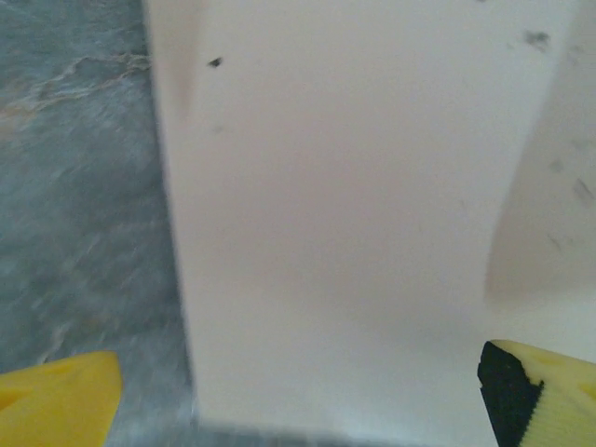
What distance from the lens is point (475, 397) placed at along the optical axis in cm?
18.6

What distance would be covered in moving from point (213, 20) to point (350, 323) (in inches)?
5.41

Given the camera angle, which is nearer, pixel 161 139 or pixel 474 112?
pixel 161 139

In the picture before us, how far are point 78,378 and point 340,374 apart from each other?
0.119 metres

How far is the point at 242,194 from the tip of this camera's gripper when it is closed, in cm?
7.3

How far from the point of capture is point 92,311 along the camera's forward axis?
12.8 cm

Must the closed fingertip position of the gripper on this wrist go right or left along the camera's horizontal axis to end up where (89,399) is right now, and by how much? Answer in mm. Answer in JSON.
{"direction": "left", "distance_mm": 47}

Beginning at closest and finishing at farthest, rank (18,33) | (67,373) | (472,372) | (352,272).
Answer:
(67,373)
(18,33)
(352,272)
(472,372)

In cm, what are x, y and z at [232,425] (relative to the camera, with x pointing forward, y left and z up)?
(15.3, 2.6, -8.5)

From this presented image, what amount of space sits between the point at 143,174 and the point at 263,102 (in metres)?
0.054

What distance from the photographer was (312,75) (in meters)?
0.151

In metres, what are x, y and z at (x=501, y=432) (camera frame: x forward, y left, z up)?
(0.085, -0.049, -0.049)

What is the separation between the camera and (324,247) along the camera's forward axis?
16.0cm

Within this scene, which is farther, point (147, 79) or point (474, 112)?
point (474, 112)

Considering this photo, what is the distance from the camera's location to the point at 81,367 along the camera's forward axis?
0.080 meters

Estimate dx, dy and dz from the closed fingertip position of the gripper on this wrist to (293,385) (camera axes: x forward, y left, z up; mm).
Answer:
(68, 1, -37)

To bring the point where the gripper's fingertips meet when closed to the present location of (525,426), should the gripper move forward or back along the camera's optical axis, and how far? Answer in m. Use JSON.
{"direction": "back", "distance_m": 0.018}

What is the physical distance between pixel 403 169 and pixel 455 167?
30 millimetres

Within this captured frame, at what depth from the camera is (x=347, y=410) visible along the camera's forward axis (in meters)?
0.172

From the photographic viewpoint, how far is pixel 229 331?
0.149 meters

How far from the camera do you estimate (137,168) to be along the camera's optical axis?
13.0 centimetres

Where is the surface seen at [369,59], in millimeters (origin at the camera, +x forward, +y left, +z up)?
(159, -33, 72)

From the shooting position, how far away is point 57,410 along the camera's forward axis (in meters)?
0.072

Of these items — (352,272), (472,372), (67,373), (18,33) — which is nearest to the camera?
(67,373)

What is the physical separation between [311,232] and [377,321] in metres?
0.055

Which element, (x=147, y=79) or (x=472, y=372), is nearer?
(x=147, y=79)

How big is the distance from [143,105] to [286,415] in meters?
0.141
